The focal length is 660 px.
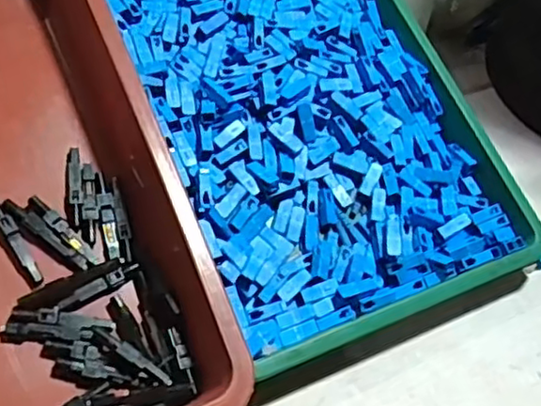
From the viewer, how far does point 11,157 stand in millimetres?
385

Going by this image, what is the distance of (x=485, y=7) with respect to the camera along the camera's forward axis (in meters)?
0.665

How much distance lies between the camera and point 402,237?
42.3cm

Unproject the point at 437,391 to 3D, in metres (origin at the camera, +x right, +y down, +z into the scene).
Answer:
(0.095, 0.108, 0.378)

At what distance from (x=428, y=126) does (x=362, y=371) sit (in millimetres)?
190

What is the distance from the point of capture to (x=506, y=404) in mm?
377

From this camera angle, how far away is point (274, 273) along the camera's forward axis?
0.391 meters

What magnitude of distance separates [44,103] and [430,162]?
0.260 metres

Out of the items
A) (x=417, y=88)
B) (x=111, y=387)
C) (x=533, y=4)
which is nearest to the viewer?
(x=111, y=387)

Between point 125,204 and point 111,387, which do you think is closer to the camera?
point 111,387

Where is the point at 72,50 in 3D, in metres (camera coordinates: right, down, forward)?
(-0.129, -0.100, 0.429)

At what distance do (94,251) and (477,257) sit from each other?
0.238 meters

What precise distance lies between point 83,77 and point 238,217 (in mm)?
136

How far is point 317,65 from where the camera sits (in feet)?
1.539

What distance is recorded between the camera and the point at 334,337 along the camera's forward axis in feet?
1.205

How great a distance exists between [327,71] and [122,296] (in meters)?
0.215

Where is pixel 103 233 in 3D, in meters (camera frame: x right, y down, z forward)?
(-0.096, 0.018, 0.381)

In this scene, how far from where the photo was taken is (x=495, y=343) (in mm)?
411

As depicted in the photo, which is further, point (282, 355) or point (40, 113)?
point (40, 113)

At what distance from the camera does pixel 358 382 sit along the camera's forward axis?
14.75 inches

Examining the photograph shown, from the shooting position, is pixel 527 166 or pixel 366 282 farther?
pixel 527 166

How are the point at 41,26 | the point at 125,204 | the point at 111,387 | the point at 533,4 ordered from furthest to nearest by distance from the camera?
the point at 533,4 > the point at 41,26 > the point at 125,204 > the point at 111,387

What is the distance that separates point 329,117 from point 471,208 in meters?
0.116
